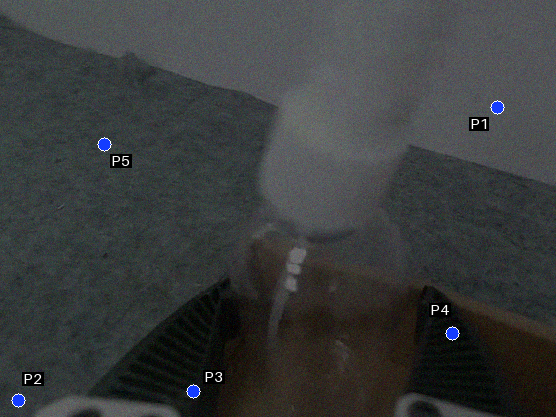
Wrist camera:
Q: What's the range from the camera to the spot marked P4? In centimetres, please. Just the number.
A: 9.9
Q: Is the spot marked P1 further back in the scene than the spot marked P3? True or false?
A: True.
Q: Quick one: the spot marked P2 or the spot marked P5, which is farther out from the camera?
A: spot marked P5
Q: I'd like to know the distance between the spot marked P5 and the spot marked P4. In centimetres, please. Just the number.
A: 30.8
